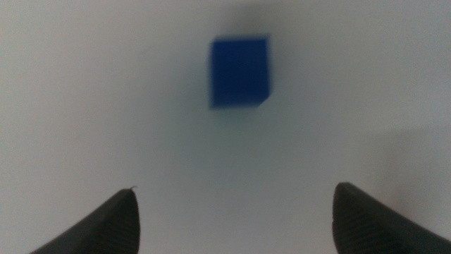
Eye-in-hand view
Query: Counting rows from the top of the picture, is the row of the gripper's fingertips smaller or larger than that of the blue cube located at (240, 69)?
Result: larger
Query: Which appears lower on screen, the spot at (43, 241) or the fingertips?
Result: the spot at (43, 241)
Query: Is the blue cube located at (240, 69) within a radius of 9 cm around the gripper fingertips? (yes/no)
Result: no
